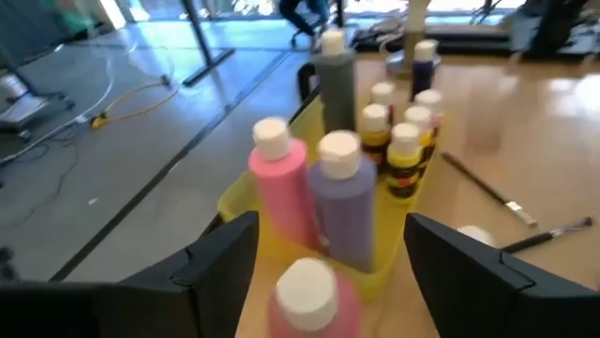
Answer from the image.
> Tell me: the tall grey squeeze bottle seen at [334, 61] or the purple bottle seen at [342, 175], which is nearer the camera? Return JSON.
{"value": "purple bottle"}
> Looking at the purple bottle seen at [342, 175], how wide is it, in m? No need to be exact. Return JSON.
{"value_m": 0.04}
> How far is it from the pink bottle seen at [277, 155] over to the tall grey squeeze bottle seen at [334, 61], in m? No need to be exact. Return JSON.
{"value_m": 0.18}
